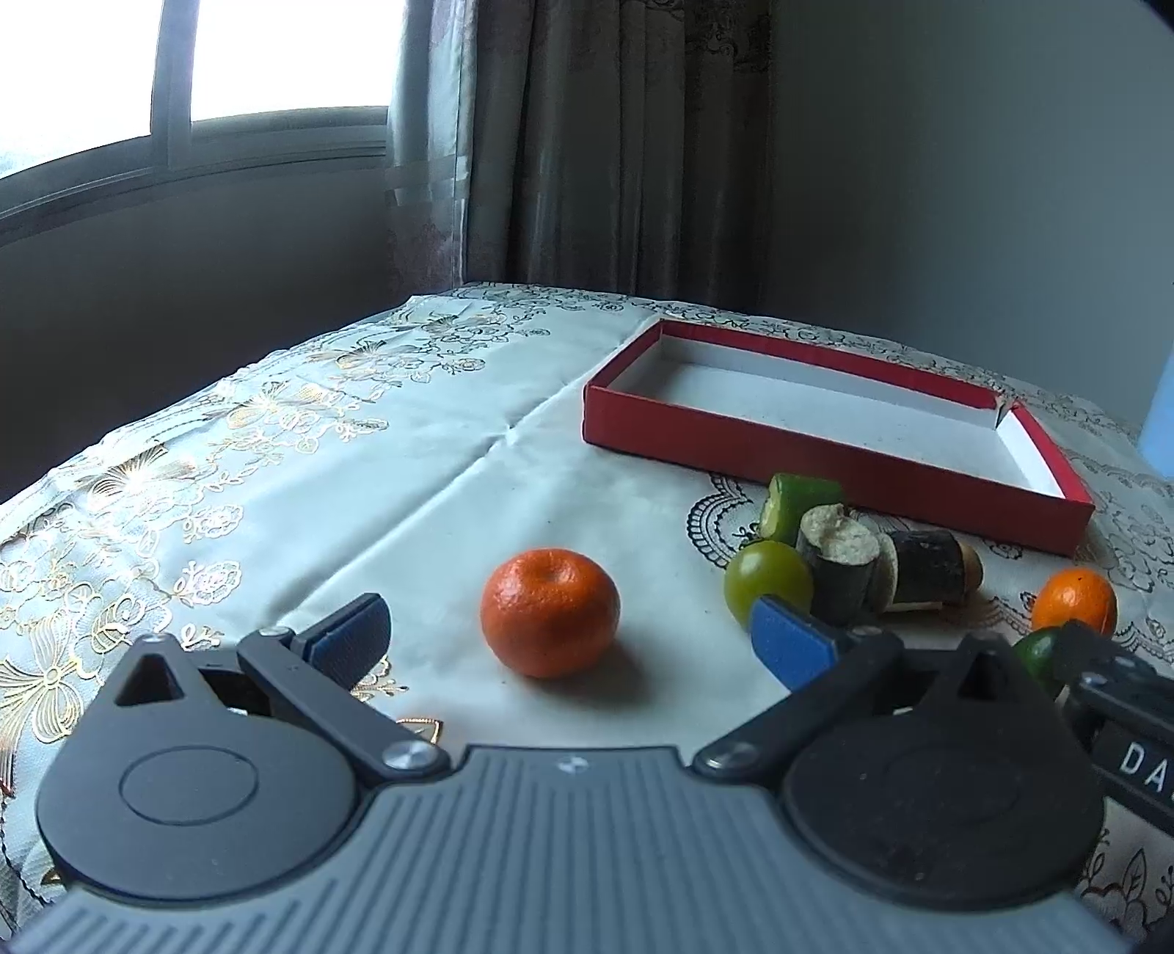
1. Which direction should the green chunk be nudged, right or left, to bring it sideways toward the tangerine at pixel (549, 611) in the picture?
Left.
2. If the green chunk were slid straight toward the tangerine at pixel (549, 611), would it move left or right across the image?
Left.
